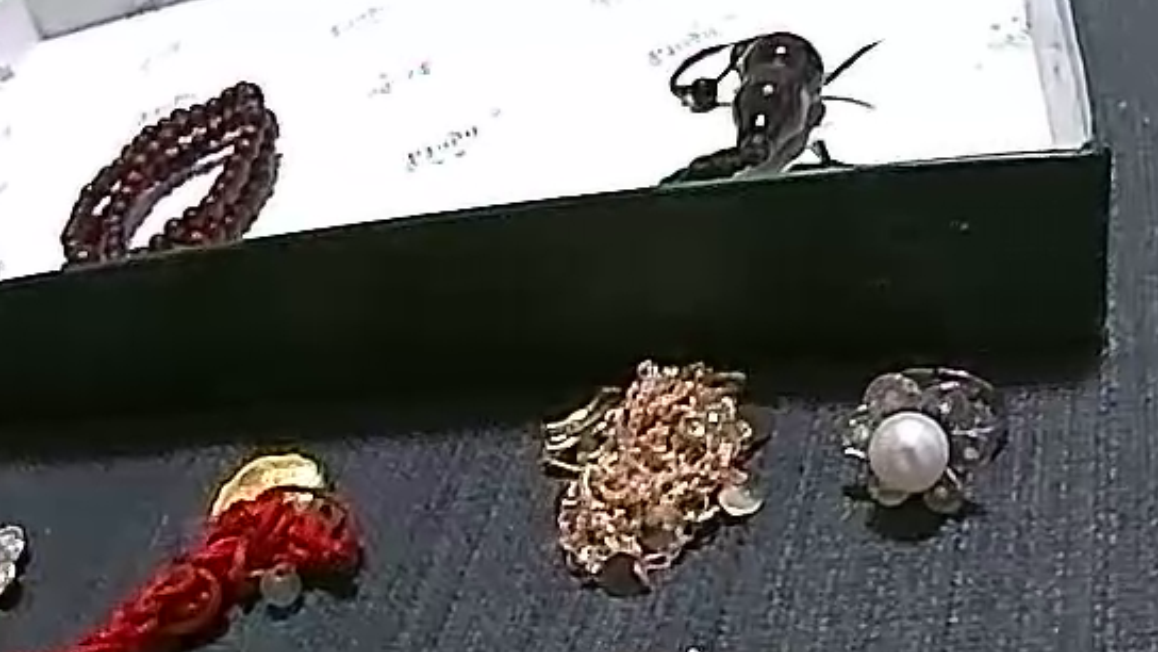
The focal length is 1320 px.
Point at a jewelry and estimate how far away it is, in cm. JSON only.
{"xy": [654, 454], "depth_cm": 19.2}
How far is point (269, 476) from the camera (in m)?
0.209
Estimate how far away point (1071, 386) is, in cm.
19.5
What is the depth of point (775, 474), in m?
0.194
